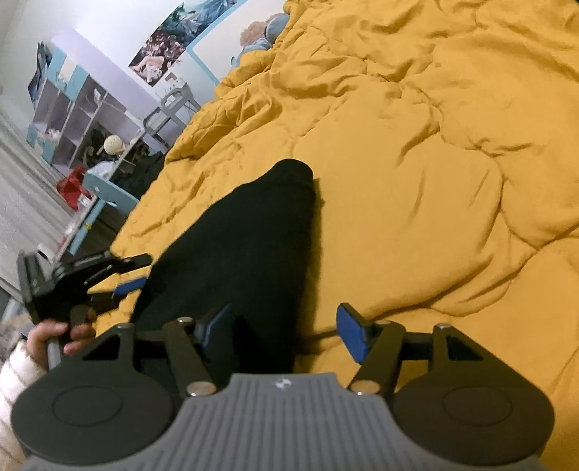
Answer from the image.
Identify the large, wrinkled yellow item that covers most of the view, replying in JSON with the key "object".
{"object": "bed cover"}
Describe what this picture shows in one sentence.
A black fabric item lies on a rumpled yellow bed cover, with black gripper jaws at the bottom, a hand holding a similar device at the left, and shelves in the background.
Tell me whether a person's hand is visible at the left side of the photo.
Yes, a hand is visible at the left edge.
Does the gap between the lens and the rumpled yellow duvet near 418,185 exceed 40 cm?
no
What's the range from the camera to the point at 143,79?
165 cm
